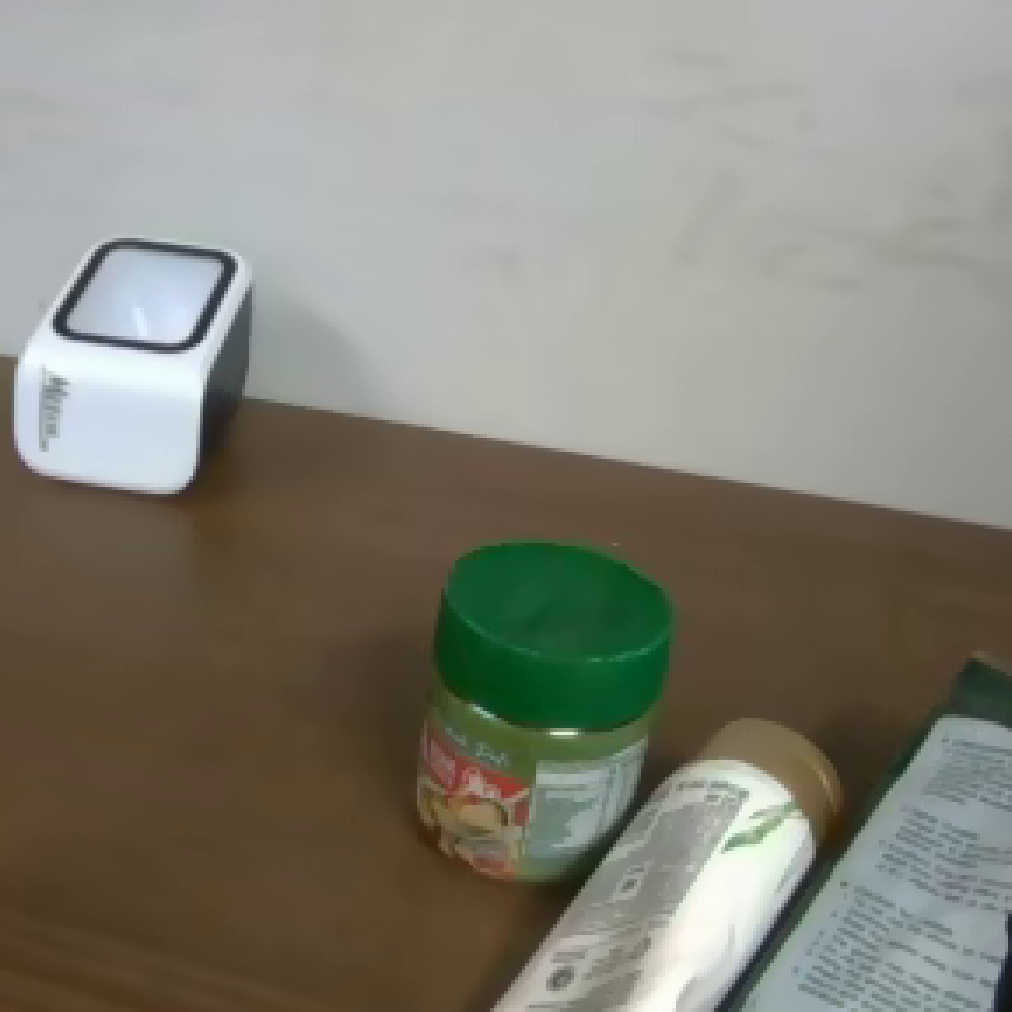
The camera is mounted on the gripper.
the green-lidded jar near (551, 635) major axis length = 99 mm
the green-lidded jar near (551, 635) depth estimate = 307 mm
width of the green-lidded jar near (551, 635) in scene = 62 mm
